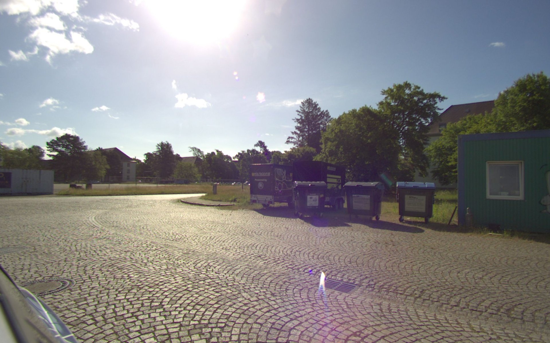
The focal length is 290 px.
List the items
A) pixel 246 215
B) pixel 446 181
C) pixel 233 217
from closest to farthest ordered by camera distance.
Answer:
1. pixel 233 217
2. pixel 246 215
3. pixel 446 181

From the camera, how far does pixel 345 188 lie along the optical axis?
10.8 metres

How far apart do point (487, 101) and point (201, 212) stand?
7150 centimetres

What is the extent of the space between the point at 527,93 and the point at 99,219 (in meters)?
39.2

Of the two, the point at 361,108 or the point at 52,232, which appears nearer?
the point at 52,232

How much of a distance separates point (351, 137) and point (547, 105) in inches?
746

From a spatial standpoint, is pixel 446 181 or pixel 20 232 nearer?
pixel 20 232

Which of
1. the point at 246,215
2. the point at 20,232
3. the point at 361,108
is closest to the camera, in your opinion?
the point at 20,232

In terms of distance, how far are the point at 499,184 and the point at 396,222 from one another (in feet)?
13.2

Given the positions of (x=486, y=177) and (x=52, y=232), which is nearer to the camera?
(x=52, y=232)

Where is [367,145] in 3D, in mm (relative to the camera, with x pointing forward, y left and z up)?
(31557, -10723, 2752)

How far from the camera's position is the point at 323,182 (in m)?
11.5

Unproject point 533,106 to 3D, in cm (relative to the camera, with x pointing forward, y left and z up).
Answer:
(2832, -2608, 616)

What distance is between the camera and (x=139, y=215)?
1238 centimetres

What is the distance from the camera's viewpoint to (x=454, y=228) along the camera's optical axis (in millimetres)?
8905

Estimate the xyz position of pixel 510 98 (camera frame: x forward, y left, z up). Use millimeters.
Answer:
(28126, -23645, 6898)

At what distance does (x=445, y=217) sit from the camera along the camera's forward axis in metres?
11.2

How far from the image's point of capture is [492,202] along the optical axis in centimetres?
891

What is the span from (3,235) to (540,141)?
1497cm

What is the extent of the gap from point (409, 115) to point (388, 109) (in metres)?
2.66

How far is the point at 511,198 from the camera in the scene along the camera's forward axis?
8.72 metres

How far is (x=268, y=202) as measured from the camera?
46.7 ft

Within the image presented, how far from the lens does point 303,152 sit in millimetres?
77271
